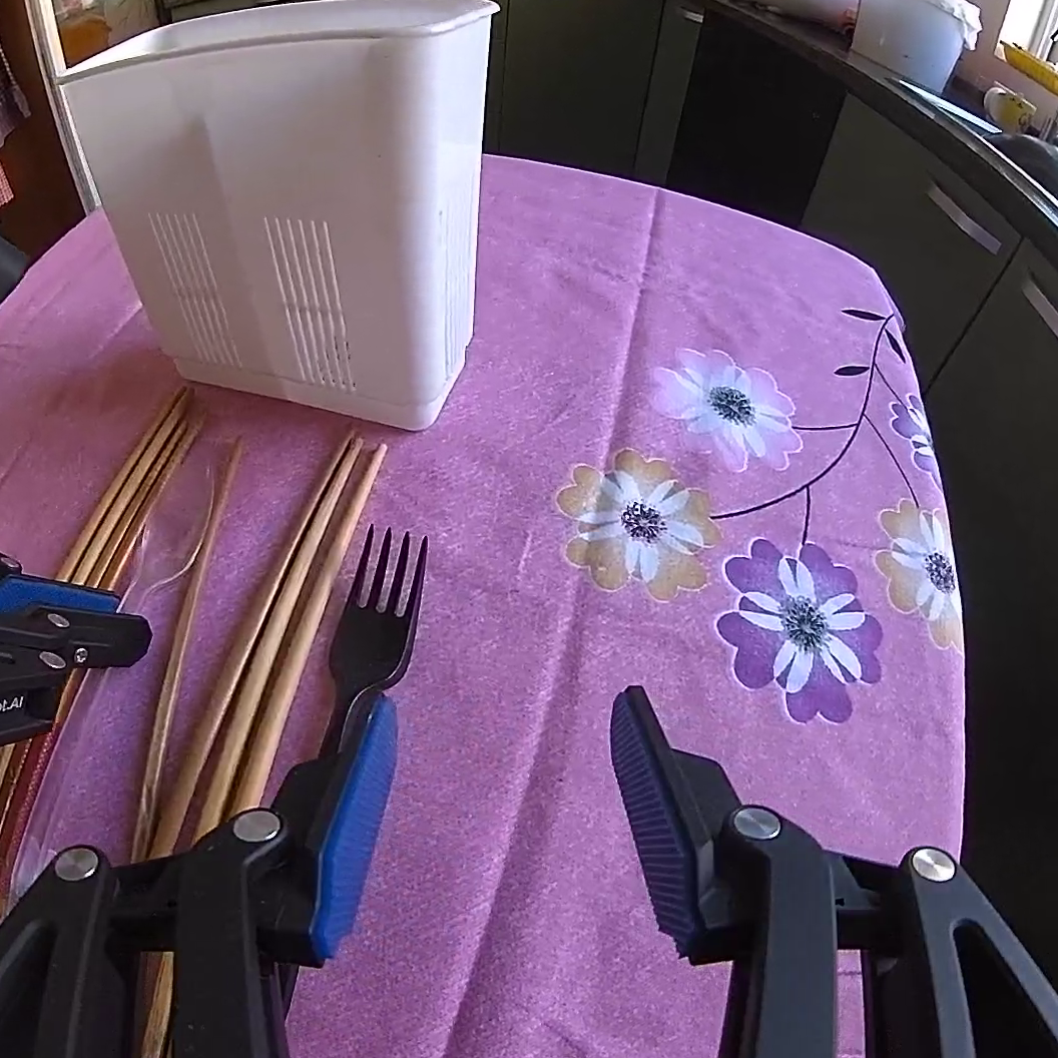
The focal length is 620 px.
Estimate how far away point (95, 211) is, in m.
0.354
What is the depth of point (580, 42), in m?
1.176
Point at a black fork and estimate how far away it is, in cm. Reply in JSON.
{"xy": [376, 633], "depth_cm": 19.7}
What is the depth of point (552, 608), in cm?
20.7
